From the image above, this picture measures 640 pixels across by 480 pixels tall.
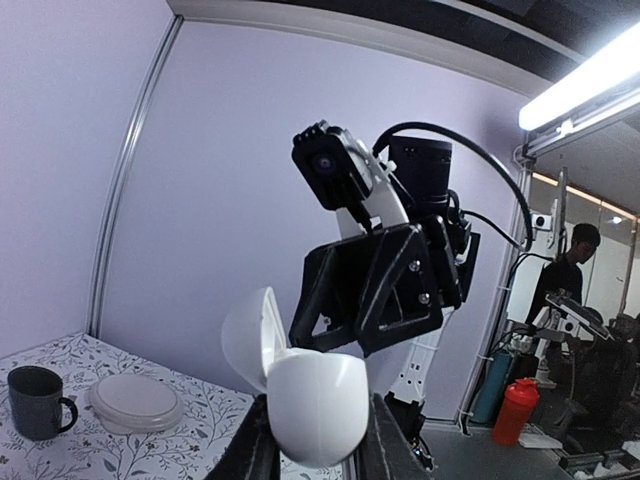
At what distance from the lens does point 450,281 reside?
0.214m

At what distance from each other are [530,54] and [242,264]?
255.7 cm

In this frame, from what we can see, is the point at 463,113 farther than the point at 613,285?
No

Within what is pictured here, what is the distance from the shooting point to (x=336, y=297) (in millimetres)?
216

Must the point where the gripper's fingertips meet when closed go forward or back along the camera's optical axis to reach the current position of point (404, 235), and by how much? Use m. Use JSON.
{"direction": "forward", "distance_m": 0.098}

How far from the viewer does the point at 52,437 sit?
0.343 metres

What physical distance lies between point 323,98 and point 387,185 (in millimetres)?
655

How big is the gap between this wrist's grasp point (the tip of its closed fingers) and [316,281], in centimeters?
11.0

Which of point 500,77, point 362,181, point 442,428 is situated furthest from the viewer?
point 500,77

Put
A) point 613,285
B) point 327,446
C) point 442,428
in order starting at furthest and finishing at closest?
1. point 613,285
2. point 442,428
3. point 327,446

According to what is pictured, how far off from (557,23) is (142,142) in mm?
2430

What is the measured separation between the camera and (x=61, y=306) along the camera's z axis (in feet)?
2.157

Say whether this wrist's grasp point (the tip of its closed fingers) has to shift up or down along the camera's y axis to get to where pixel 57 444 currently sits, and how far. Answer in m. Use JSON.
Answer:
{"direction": "down", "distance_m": 0.258}

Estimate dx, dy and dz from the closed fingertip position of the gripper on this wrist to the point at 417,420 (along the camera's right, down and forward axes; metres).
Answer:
(0.175, 0.271, 0.426)

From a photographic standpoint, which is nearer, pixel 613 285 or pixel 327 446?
pixel 327 446

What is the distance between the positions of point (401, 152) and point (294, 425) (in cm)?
23.9

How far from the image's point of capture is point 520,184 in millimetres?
775

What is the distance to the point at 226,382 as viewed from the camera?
0.783 metres

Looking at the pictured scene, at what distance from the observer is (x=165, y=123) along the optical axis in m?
0.812

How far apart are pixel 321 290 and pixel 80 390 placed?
0.608m

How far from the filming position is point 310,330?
17.7 cm

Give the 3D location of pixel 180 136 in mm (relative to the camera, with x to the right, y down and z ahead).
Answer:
(-353, -257, 809)

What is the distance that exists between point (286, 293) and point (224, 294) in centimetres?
15.1

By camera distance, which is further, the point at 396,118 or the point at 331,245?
the point at 396,118

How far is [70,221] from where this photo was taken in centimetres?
65.3

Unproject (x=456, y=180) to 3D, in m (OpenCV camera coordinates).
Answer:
(0.343, -0.136, 0.787)

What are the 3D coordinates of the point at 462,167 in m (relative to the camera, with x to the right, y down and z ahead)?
(0.362, -0.170, 0.787)
